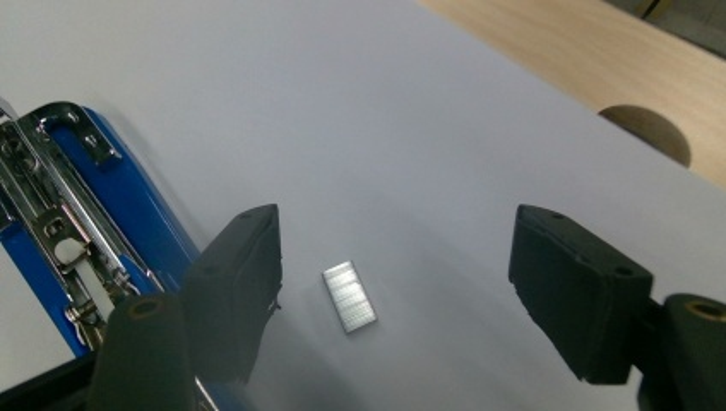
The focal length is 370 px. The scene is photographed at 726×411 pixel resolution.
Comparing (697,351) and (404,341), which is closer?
(697,351)

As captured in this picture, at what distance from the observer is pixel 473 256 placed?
5.79 inches

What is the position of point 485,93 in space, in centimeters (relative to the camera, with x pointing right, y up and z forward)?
(5.9, 5.4, 17.9)

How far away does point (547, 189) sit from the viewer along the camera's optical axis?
15.8 centimetres

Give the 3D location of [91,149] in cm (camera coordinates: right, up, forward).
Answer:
(-11.3, 2.3, 15.5)

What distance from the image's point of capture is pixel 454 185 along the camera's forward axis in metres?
0.160

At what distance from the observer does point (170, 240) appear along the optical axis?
0.467ft

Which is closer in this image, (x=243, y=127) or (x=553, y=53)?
(x=243, y=127)

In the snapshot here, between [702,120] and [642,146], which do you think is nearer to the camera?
[642,146]

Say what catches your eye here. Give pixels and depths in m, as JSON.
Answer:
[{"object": "open stapler", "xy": [77, 232], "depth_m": 0.123}]

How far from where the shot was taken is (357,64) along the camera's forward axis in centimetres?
18.9

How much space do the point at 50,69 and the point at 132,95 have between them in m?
0.052

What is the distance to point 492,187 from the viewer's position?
0.159 m

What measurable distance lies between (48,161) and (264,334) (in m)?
0.103

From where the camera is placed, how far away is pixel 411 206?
0.514ft

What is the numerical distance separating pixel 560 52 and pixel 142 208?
235 millimetres

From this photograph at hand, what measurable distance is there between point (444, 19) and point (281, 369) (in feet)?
0.614

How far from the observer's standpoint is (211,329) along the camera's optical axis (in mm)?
66
